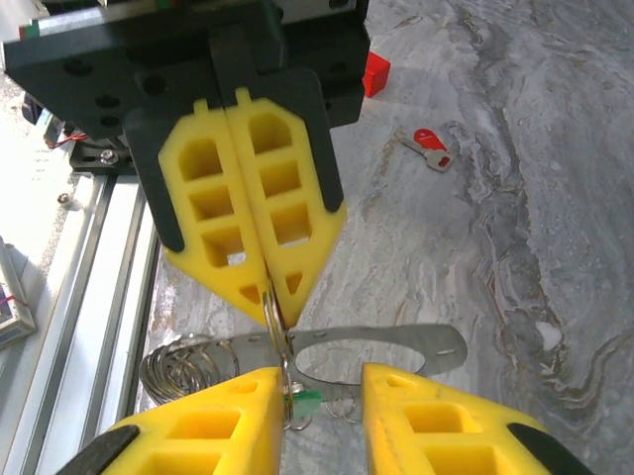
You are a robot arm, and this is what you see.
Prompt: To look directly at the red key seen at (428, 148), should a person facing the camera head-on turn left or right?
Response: left

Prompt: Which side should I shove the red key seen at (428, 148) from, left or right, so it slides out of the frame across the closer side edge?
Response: left

